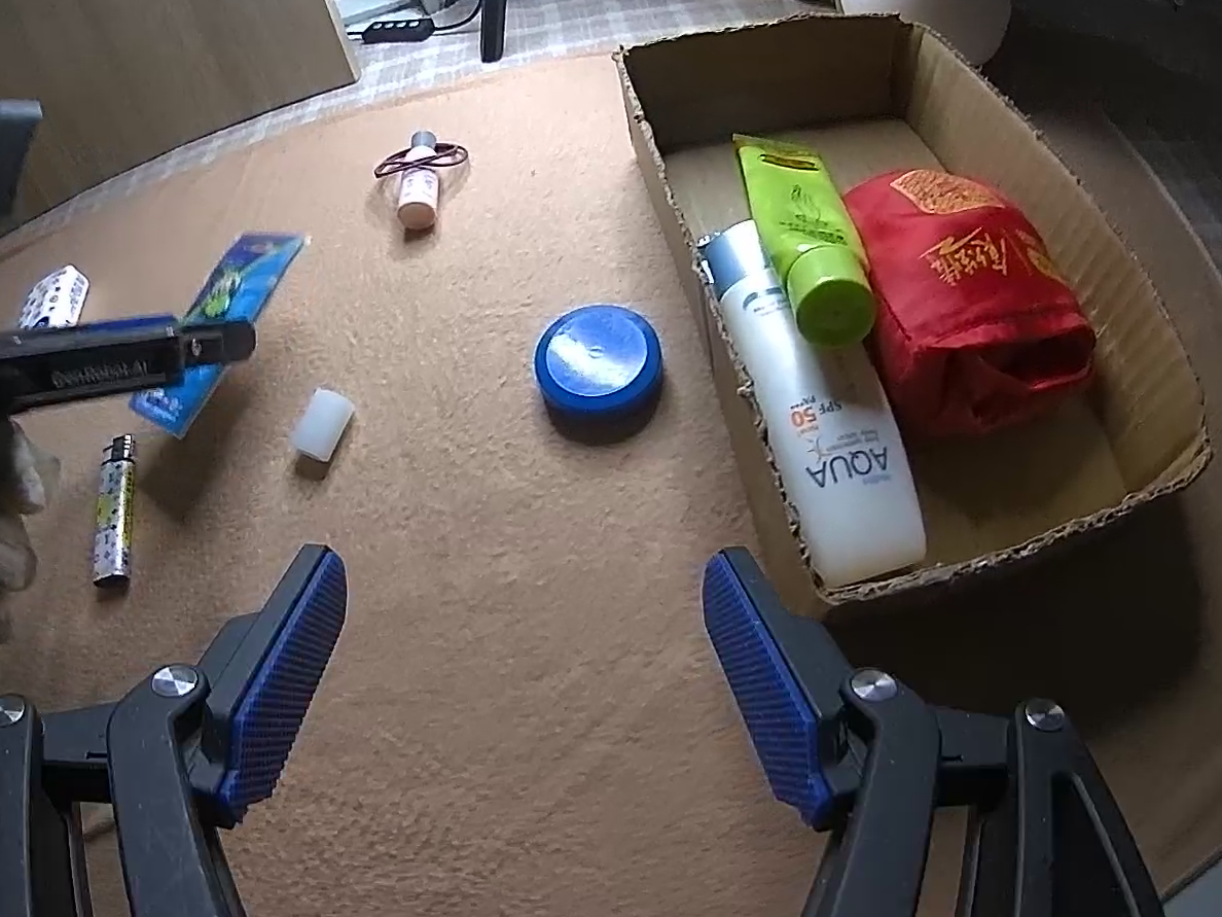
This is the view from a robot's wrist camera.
[request] is the patterned lighter left or right of the blue round lid in this picture?
A: right
B: left
[reply] B
[request] From the camera's point of view, does the cardboard box near (1011, 562) need to move closer or farther to get to the patterned lighter?
A: closer
B: farther
[reply] B
[request] left or right: which way does the cardboard box near (1011, 562) go to reach the patterned lighter?
A: right
B: left
[reply] B
[request] To get the patterned lighter onto the red pouch, is the required image direction down or up?
A: up
B: down
[reply] A
[request] The white sunscreen tube near (826, 438) is where the patterned lighter has to end up. Which way does it move, left or right?
A: left
B: right
[reply] B
[request] Pretend the robot grabs the white cap near (324, 430) and brings it to the patterned lighter. Does the gripper carry it left or right in the frame?
A: right
B: left
[reply] B
